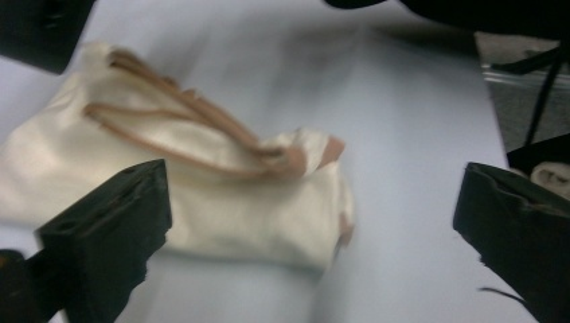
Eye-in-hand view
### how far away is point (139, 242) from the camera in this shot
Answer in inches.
Roughly 2.9 inches.

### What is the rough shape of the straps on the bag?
Long, narrow strips

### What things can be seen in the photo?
A fabric bag, a table, black gripper parts

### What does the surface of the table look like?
The tabletop looks plain and smooth, with no printed pattern.

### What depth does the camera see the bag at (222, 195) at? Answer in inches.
The bag at (222, 195) sits about 6.4 inches away.

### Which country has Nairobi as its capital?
Kenya

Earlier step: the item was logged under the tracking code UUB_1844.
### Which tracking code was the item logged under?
The item was logged under the tracking code UUB_1844.

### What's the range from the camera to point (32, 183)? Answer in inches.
The camera is 6.9 inches from point (32, 183).

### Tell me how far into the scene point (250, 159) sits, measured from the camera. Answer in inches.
About 6.3 inches from the camera.

